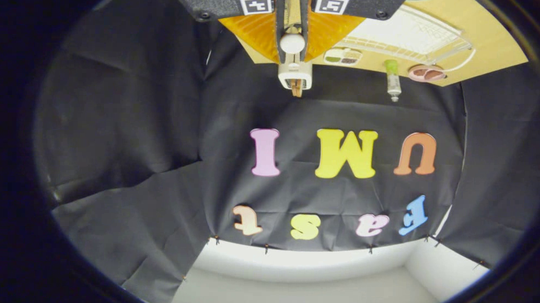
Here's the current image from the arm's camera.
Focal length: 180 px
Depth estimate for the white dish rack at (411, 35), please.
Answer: About 10.9 inches from the camera.
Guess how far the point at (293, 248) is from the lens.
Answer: I'd say 45.2 inches.
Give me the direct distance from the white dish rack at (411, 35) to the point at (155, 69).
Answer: Somewhere around 38.3 inches.
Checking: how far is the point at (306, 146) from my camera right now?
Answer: Somewhere near 38.1 inches.
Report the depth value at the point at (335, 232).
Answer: It's roughly 40.5 inches from the lens.
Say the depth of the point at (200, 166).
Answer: Looks like 43.5 inches.
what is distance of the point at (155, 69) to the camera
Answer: 21.7 inches.
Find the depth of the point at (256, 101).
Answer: Close to 38.9 inches.
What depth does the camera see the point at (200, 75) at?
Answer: 36.5 inches from the camera.
